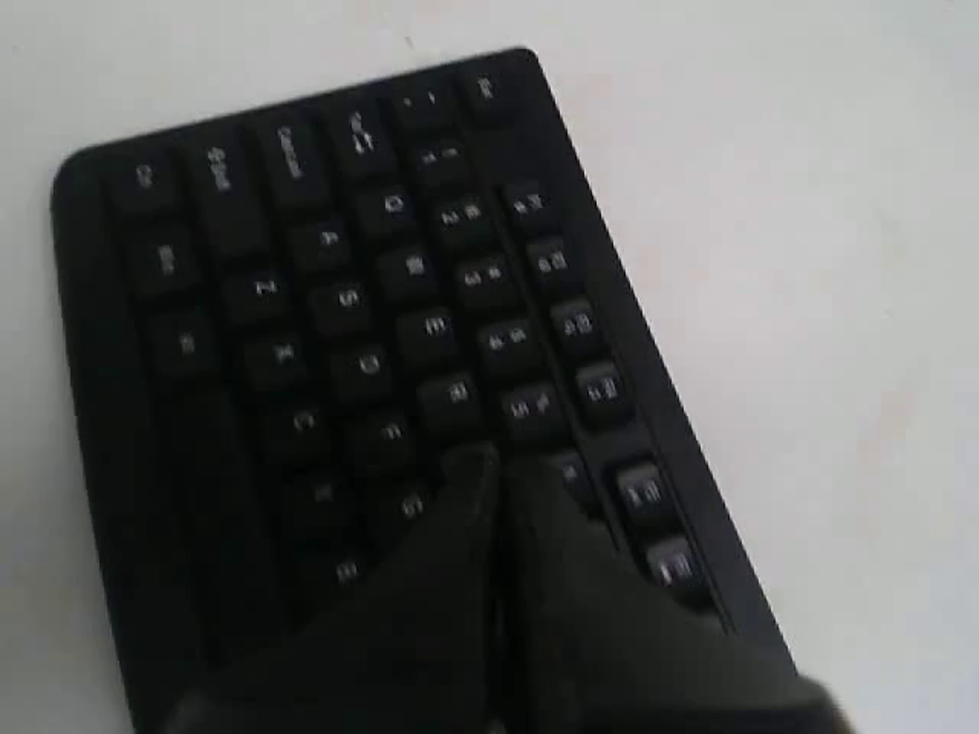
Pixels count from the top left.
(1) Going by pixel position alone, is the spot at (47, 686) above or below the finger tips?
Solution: In the picture, the spot at (47, 686) is below the finger tips.
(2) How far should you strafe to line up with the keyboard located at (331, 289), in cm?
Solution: Maybe 4.1 centimetres left.
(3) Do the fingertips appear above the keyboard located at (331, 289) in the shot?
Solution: No.
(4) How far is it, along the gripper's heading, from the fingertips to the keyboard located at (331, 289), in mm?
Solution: Close to 86 millimetres.
